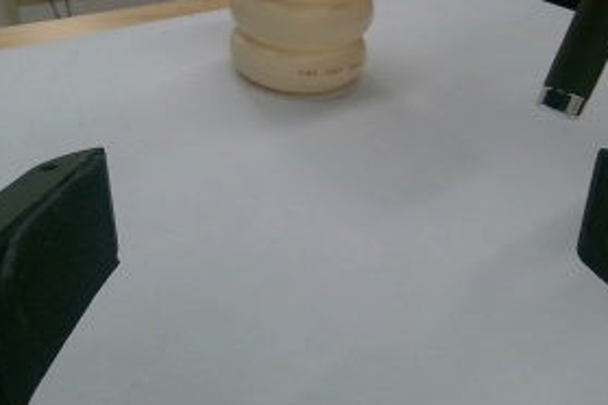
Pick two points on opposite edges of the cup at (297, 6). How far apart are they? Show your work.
True size: about 9.4 cm
Endpoints: (232, 6), (371, 6)
Apparent size = 371 - 232 = 139 px
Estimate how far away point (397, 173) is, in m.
0.273
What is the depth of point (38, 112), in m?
0.297
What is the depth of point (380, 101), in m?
0.340
